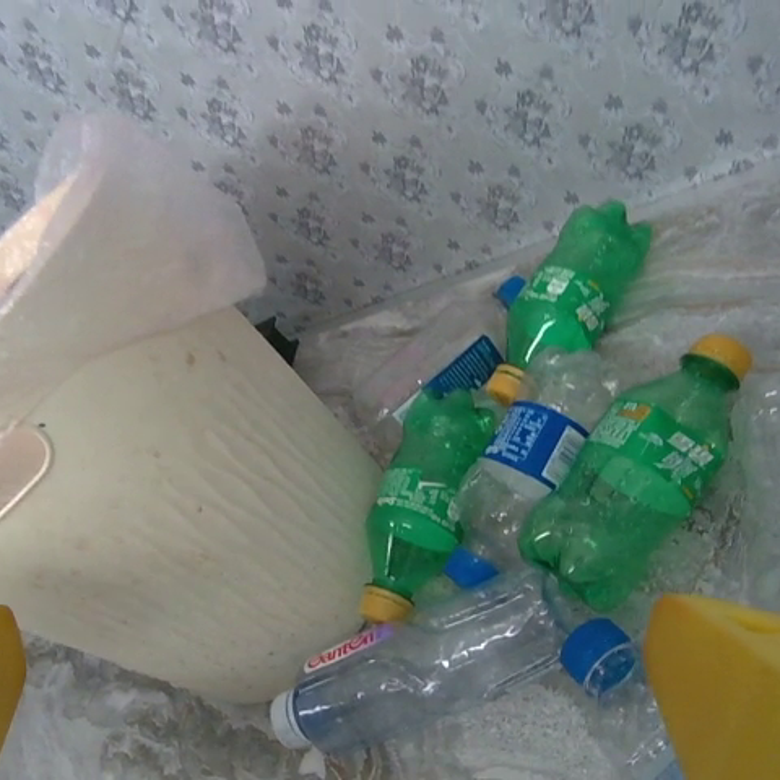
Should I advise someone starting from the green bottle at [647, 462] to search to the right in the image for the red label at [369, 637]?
no

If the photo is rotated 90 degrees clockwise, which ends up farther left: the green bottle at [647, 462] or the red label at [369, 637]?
the red label

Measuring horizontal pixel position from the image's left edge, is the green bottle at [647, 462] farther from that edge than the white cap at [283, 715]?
yes

